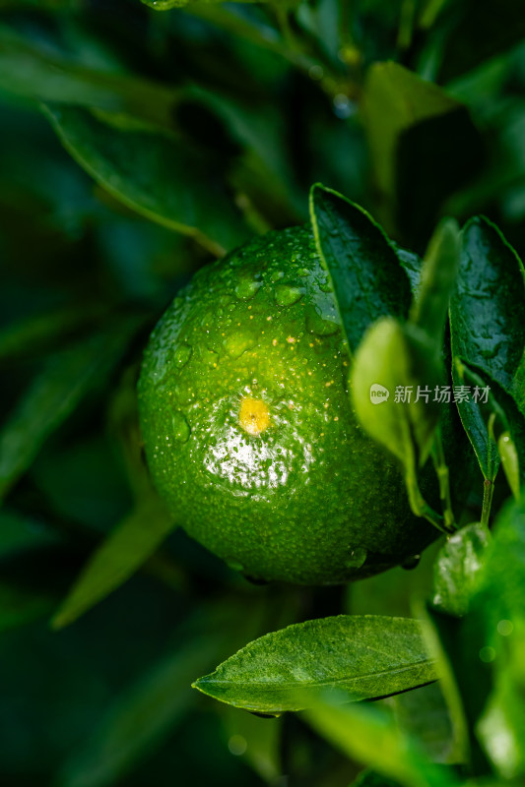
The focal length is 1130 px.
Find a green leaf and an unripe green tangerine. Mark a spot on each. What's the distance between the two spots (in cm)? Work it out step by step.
Green leaf: at (322, 664), depth: about 18.8 cm
Unripe green tangerine: at (269, 425), depth: about 19.9 cm
Difference in the image plane: about 4.1 cm
Depth difference = 19.9 - 18.8 = 1.1 cm
Distance = sqrt(difference in the image plane^2 + depth difference^2) = sqrt(4.1^2 + 1.1^2) = 4.2 cm
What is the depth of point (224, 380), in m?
0.204
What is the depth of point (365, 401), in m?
0.168
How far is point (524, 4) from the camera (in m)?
0.267
